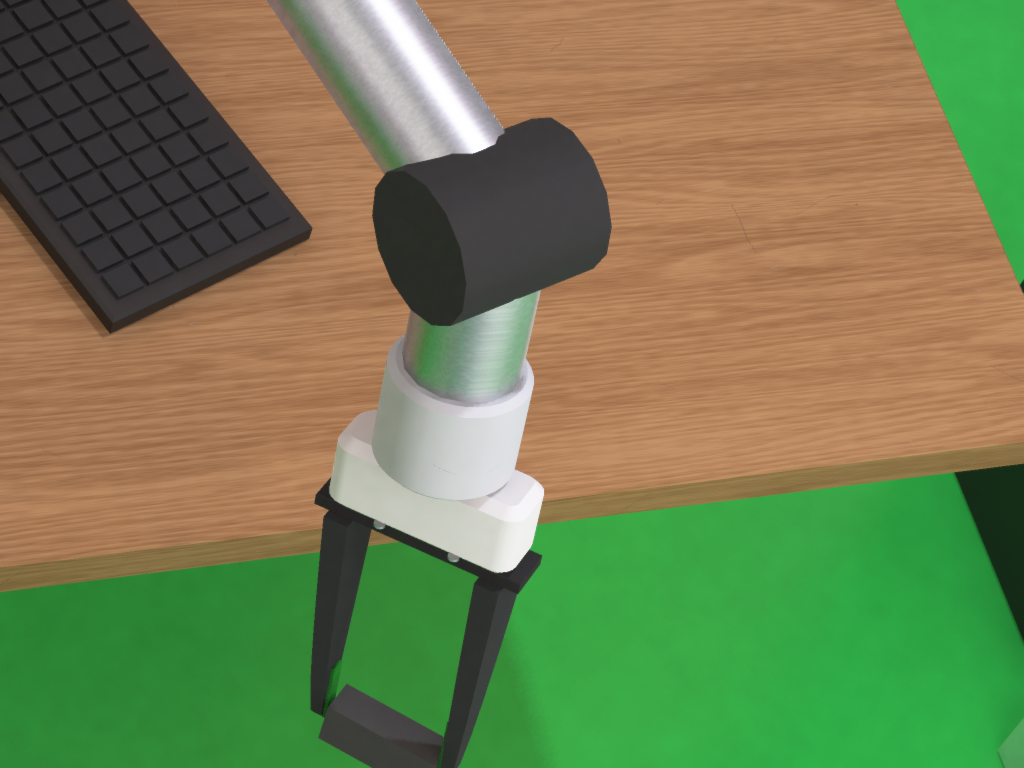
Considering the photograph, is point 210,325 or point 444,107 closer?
point 444,107

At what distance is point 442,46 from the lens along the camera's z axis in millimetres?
1168

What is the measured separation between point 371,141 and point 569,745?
4.530 feet

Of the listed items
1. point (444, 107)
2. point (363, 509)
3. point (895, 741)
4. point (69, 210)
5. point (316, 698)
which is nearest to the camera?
point (444, 107)

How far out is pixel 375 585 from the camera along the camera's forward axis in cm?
252.4

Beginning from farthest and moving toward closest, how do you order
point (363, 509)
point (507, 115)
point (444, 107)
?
point (507, 115)
point (363, 509)
point (444, 107)

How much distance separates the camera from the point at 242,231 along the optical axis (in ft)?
5.34

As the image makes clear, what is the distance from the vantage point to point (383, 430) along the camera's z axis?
3.973 feet

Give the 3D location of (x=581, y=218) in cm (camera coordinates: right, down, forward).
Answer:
(2.6, -6.2, 114.9)

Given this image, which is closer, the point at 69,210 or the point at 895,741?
the point at 69,210

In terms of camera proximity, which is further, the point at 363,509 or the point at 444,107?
the point at 363,509

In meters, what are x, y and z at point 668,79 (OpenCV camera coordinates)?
(0.091, -0.178, 1.788)

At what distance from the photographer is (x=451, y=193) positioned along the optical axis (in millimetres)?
1127

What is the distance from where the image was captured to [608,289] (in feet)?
5.54

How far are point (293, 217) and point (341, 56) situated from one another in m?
0.49

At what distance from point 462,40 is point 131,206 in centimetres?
24.9

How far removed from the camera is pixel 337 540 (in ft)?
4.15

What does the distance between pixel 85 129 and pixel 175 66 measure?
72 mm

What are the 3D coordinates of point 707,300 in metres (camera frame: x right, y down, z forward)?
(0.109, -0.046, 1.703)

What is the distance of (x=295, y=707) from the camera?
8.013ft

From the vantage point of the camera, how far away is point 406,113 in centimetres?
115.0

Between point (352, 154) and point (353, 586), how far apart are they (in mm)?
451

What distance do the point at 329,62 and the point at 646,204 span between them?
1.918 ft
